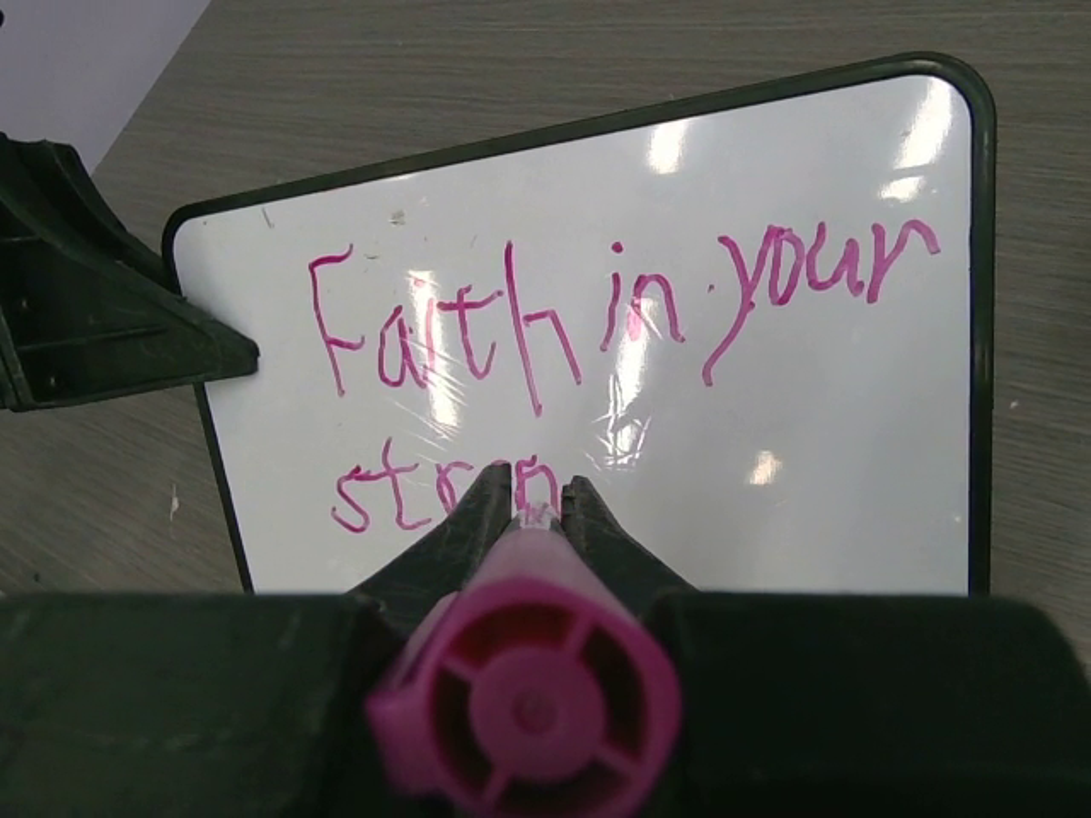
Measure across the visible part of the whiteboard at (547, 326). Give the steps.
True size ~ 26.7 cm
Endpoints: (234, 326), (989, 326)
Apparent size = 989 - 234 = 755 px
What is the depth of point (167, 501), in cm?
41.1
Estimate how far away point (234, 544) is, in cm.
30.4
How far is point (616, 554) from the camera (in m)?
0.10
